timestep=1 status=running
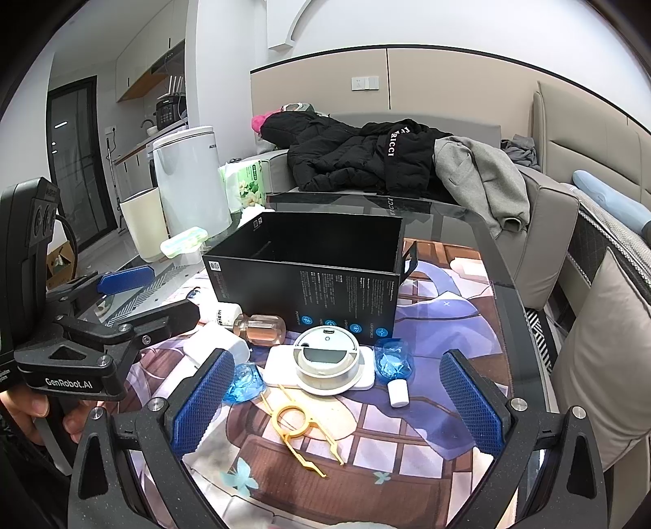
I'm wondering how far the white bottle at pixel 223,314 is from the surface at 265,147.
1365 mm
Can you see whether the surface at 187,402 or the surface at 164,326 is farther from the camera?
The surface at 164,326
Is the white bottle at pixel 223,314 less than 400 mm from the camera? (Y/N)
Y
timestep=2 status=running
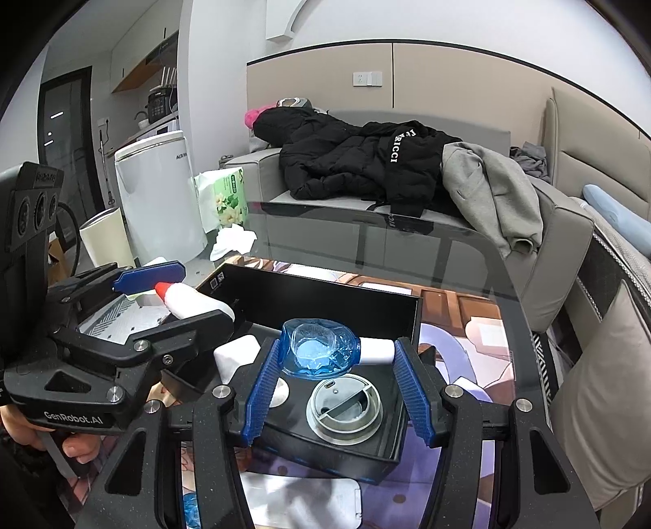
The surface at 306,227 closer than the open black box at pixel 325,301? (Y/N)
N
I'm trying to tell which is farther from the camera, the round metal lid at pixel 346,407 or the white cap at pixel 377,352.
The round metal lid
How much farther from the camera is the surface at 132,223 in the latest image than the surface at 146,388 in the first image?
131 mm
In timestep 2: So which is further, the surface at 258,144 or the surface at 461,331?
The surface at 258,144
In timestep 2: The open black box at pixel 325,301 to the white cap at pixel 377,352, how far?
92 mm
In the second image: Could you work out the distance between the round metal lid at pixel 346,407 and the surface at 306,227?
371 mm
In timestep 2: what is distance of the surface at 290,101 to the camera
1171 mm
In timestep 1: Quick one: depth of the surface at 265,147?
1266 mm
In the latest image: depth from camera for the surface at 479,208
647 mm
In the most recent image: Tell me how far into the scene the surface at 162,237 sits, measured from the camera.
330 mm
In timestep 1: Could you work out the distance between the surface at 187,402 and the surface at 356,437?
116 mm
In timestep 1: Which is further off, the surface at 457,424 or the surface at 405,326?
The surface at 405,326
